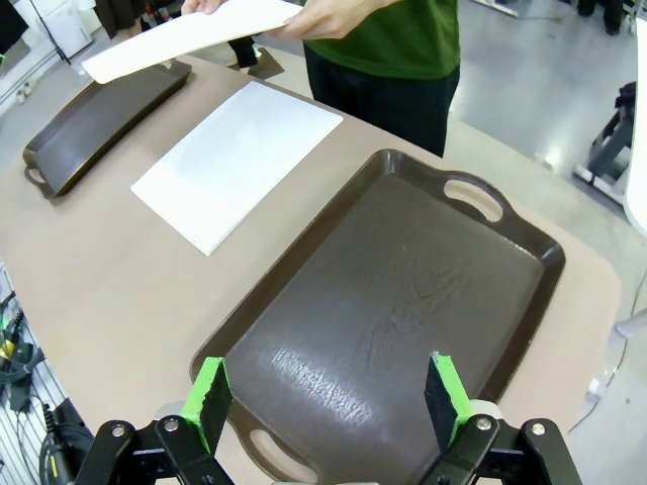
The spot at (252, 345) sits 39.5 cm from the camera.
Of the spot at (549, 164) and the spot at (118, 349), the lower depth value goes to the spot at (118, 349).
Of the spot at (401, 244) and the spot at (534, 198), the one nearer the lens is the spot at (401, 244).
